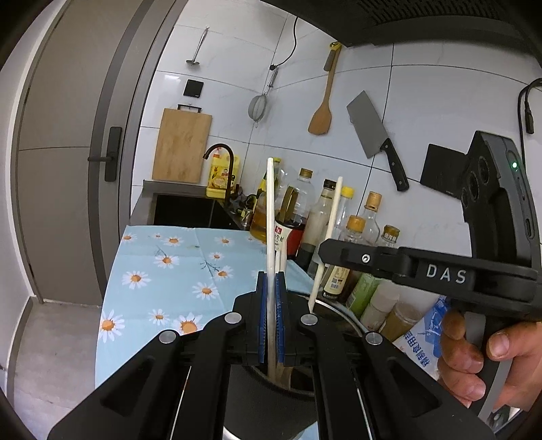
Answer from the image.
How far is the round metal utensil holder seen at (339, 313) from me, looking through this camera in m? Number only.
0.164

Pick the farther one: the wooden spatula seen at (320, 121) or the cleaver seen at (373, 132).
wooden spatula

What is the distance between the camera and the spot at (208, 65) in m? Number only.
0.796

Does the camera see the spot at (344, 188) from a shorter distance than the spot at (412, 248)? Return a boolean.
false

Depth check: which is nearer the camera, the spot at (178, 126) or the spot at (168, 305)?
spot at (168, 305)

